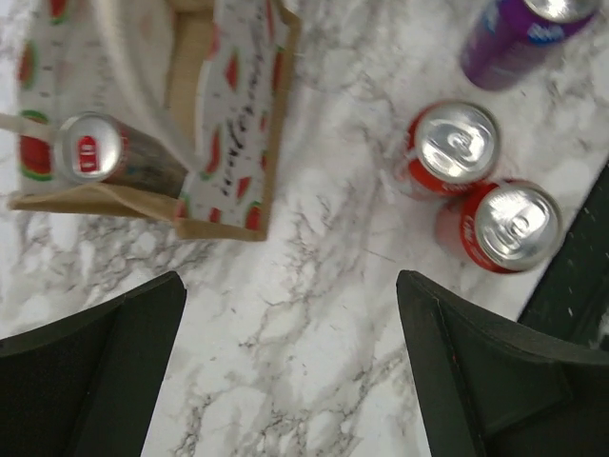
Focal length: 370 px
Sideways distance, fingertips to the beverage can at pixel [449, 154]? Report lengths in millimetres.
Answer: right by 100 millimetres
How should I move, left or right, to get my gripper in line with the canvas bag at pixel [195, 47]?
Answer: left
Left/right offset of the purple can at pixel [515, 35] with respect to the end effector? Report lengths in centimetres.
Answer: right by 15.0 centimetres
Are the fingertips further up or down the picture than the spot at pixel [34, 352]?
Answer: up
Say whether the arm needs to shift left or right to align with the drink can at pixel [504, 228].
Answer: right
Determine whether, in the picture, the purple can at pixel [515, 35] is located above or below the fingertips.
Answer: above
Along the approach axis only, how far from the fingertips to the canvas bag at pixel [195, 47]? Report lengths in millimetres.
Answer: 310 millimetres
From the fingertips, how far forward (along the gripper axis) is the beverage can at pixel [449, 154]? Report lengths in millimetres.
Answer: 110 millimetres
